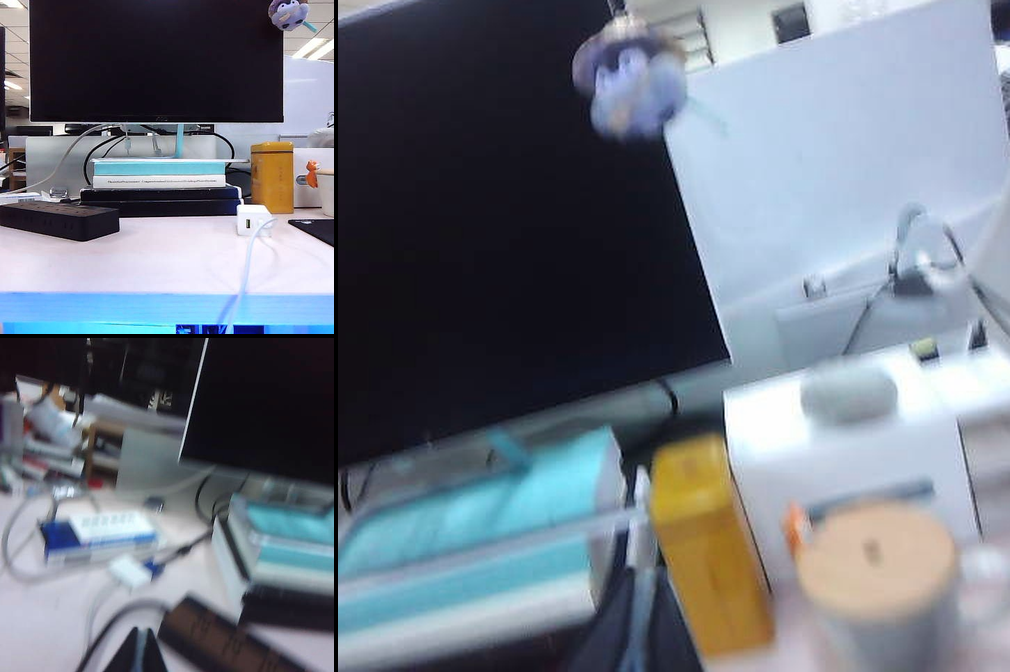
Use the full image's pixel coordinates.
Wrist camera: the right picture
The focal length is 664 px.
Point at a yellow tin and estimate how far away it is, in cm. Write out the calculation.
Position in the image: (705, 562)
Opposite edges: (664, 560), (750, 534)
Size in pixels = sqrt((750 - 664)^2 + (560 - 534)^2) = 90 px
Actual size: about 6.3 cm
Distance from the camera = focal length * actual size / size in pixels = 664 * 6.3 / 90 = 46.5 cm
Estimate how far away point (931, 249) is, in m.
0.646
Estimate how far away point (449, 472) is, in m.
0.731
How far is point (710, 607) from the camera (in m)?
0.479
